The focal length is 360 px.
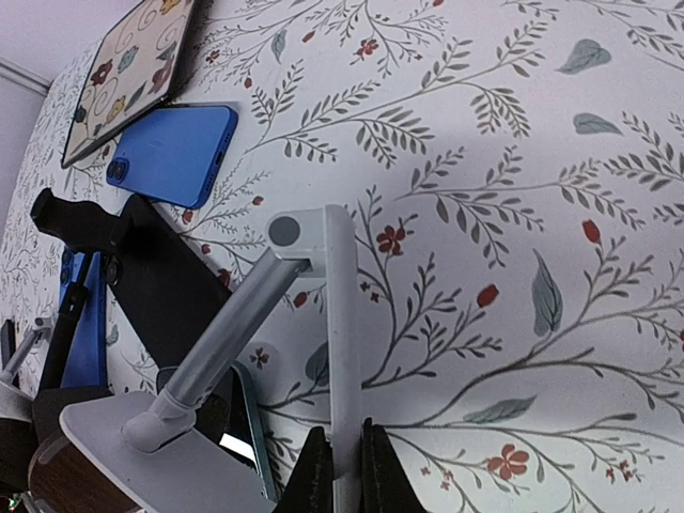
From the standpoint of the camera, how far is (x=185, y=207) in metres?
0.213

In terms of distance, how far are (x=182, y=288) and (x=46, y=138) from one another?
0.499 metres

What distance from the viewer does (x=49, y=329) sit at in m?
0.280

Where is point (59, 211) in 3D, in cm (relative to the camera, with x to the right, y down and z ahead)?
(-19.7, -3.0, 19.9)

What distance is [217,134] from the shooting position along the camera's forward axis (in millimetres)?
210

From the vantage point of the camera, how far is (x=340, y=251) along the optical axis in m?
0.092

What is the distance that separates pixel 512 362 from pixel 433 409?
37 mm

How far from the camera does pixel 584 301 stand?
0.386ft

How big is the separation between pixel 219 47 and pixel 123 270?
0.612ft

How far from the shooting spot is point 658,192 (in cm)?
10.9

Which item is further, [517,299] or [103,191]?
[103,191]

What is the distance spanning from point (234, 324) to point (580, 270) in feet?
0.415

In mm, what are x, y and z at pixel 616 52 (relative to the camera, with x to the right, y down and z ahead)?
(131, -97, 122)

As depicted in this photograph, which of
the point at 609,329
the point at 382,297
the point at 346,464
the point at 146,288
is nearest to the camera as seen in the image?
the point at 346,464

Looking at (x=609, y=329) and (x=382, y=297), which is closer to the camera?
(x=609, y=329)

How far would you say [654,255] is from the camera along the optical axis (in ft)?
0.350

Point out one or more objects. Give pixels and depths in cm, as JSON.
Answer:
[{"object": "pale grey phone stand", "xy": [338, 321], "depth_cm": 8.6}]

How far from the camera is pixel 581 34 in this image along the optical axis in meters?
0.131
